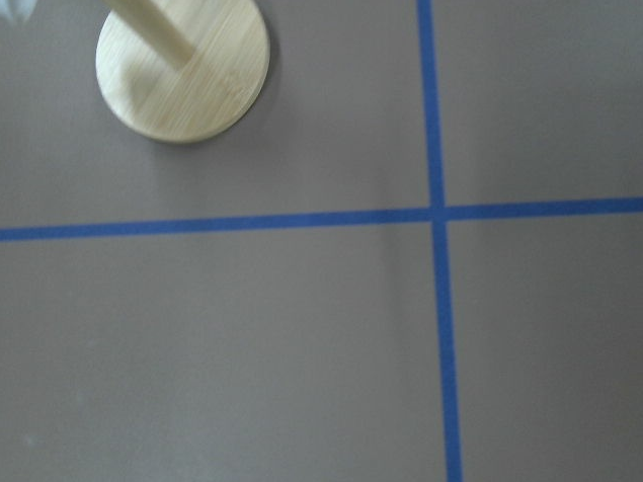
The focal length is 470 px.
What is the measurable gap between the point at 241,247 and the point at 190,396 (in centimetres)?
11.1

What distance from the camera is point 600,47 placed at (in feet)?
1.01

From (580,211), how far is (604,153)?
0.04m

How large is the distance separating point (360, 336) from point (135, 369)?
16.4 centimetres

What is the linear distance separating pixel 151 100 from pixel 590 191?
0.998ft

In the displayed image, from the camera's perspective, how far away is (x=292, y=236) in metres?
0.33

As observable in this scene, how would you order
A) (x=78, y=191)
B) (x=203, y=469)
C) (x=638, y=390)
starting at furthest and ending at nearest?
(x=78, y=191), (x=203, y=469), (x=638, y=390)

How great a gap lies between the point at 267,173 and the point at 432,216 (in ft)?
0.39

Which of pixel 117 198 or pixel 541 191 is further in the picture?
pixel 117 198

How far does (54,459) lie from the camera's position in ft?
1.12

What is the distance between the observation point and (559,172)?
308 mm

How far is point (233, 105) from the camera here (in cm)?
32.7

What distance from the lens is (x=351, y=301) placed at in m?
0.32

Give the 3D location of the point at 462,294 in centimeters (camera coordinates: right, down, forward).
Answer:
(9.3, 3.5, 31.2)

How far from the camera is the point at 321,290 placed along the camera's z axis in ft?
1.06

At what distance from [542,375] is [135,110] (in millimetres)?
330

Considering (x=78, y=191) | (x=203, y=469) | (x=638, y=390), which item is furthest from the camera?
(x=78, y=191)

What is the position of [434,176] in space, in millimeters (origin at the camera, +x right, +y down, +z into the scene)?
(76, -43, 318)

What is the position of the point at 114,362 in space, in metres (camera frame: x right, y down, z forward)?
(-0.150, 0.088, 0.341)

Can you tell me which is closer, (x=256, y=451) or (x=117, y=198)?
(x=256, y=451)

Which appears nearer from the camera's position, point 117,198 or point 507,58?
point 507,58

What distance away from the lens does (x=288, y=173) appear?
331 mm

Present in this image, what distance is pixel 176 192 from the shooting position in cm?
34.1
